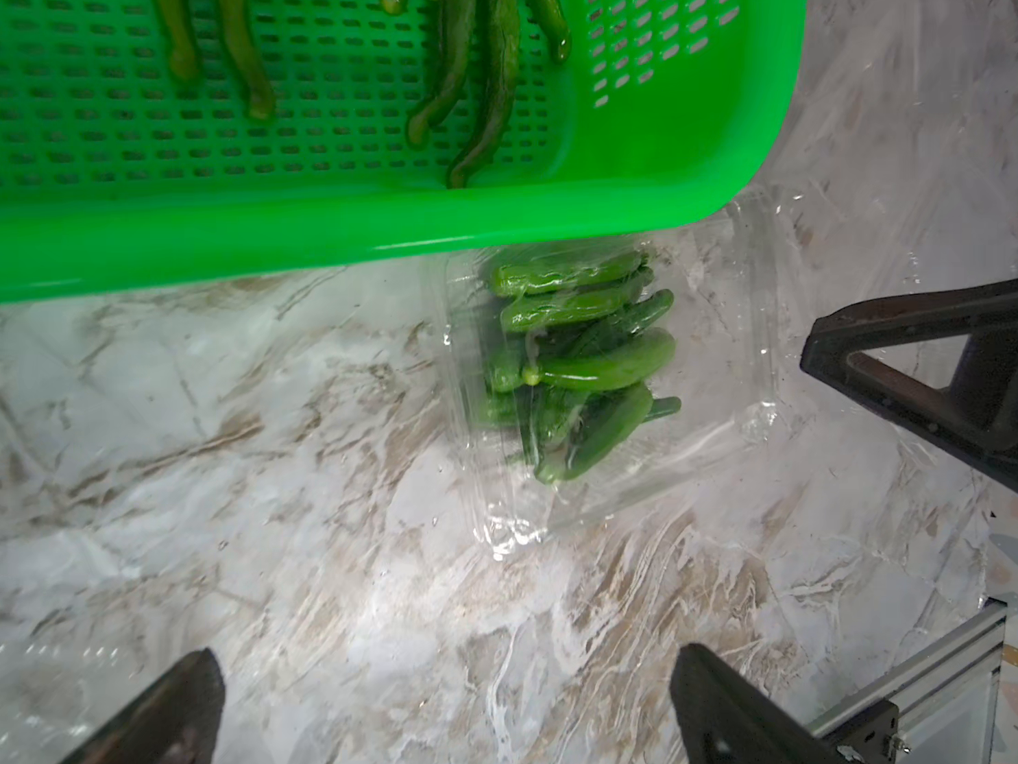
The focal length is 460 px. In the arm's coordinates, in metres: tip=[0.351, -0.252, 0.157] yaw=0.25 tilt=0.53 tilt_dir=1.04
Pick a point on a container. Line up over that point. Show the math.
Container: pixel (711, 260)
Spot straight below the gripper: (338, 485)
Error right in the picture ≈ 0.237 m
Error up in the picture ≈ 0.117 m
Picture right, in the arm's axes = (cos(yaw), sin(yaw)) = (cos(0.25), sin(0.25)) = (0.969, 0.247)
Picture up, in the arm's axes = (-sin(yaw), cos(yaw)) = (-0.247, 0.969)
Move = error right × picture right + error up × picture up = 0.237 × (0.969, 0.247) + 0.117 × (-0.247, 0.969) = (0.201, 0.172) m
Goal = tip + move = (0.351, -0.252) + (0.201, 0.172) = (0.552, -0.080) m
Distance to move = √(0.201² + 0.172²) = 0.265 m
Lined up before moving (within 0.02 m)? 0.265 ≥ 0.02, so no
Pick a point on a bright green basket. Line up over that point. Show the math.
Bright green basket: pixel (11, 162)
Spot straight below the gripper: (338, 485)
Error right in the picture ≈ -0.115 m
Error up in the picture ≈ 0.125 m
Picture right, in the arm's axes = (cos(yaw), sin(yaw)) = (cos(0.25), sin(0.25)) = (0.969, 0.247)
Picture up, in the arm's axes = (-sin(yaw), cos(yaw)) = (-0.247, 0.969)
Move = error right × picture right + error up × picture up = -0.115 × (0.969, 0.247) + 0.125 × (-0.247, 0.969) = (-0.142, 0.093) m
Goal = tip + move = (0.351, -0.252) + (-0.142, 0.093) = (0.209, -0.159) m
Distance to move = √((-0.142)² + 0.093²) = 0.170 m
Lined up before moving (within 0.02 m)? 0.170 ≥ 0.02, so no
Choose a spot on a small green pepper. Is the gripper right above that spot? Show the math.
Small green pepper: pixel (610, 371)
Spot straight below the gripper: (338, 485)
Error right in the picture ≈ 0.126 m
Error up in the picture ≈ 0.052 m
Picture right, in the arm's axes = (cos(yaw), sin(yaw)) = (cos(0.25), sin(0.25)) = (0.969, 0.247)
Picture up, in the arm's axes = (-sin(yaw), cos(yaw)) = (-0.247, 0.969)
Move = error right × picture right + error up × picture up = 0.126 × (0.969, 0.247) + 0.052 × (-0.247, 0.969) = (0.109, 0.082) m
Goal = tip + move = (0.351, -0.252) + (0.109, 0.082) = (0.460, -0.170) m
Distance to move = √(0.109² + 0.082²) = 0.136 m
Lined up (within 0.02 m)? 0.136 ≥ 0.02, so no
